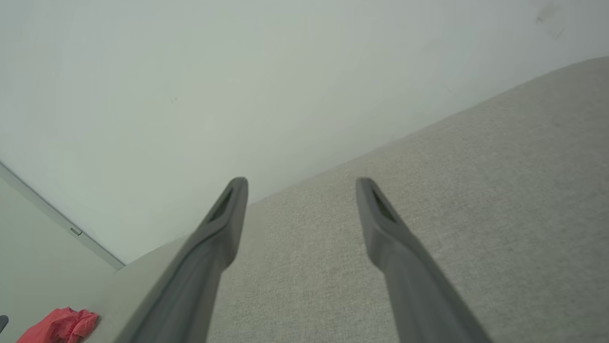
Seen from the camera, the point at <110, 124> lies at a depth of 70.3 cm.
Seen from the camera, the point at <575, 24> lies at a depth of 49.6 cm.
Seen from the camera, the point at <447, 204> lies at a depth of 27.7 cm.
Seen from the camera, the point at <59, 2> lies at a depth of 55.6 cm.
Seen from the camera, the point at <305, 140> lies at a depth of 67.3 cm.
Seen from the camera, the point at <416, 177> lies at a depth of 33.5 cm.
